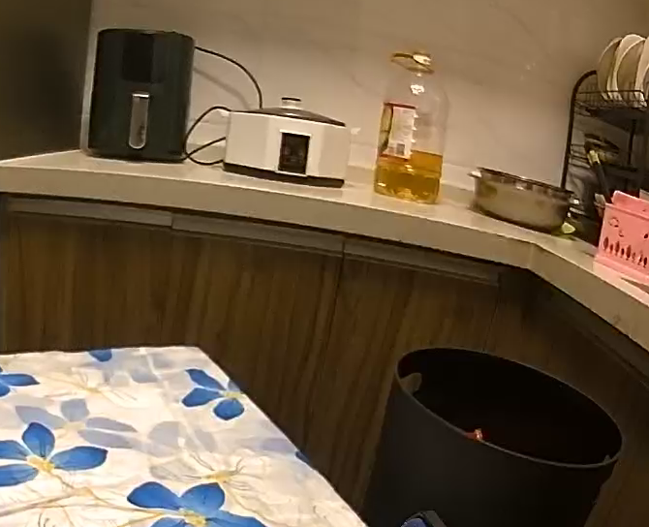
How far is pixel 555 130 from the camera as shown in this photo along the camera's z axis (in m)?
1.56

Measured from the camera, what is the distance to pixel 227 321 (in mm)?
1015

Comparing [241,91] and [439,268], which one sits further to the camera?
[241,91]

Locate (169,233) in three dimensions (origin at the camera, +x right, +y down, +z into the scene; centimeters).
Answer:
(-26.0, -5.2, 97.6)

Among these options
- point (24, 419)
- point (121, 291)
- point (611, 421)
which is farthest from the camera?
point (121, 291)

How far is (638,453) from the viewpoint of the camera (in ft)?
2.09

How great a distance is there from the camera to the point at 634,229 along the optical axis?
96.2cm

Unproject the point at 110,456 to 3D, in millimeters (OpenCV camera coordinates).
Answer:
(-156, 143, 401)

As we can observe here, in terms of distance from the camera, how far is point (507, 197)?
1358mm

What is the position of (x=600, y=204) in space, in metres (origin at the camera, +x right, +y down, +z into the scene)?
(0.707, -0.169, 1.380)

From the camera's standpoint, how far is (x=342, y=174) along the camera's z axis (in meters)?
1.30

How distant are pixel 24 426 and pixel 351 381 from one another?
719 mm

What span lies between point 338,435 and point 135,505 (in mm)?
772

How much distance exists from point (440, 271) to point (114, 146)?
2.339ft

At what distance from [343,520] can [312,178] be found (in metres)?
0.88

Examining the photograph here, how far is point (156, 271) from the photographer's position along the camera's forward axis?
98.6cm

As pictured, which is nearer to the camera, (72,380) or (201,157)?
(72,380)

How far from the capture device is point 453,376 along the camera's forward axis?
0.60m

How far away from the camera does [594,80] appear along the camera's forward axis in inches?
59.29

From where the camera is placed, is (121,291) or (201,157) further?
(201,157)

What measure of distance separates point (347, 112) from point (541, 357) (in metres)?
0.82

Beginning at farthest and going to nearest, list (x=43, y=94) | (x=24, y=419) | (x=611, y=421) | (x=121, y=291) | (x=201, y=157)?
1. (x=201, y=157)
2. (x=43, y=94)
3. (x=121, y=291)
4. (x=611, y=421)
5. (x=24, y=419)

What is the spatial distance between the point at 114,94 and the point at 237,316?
1.860ft
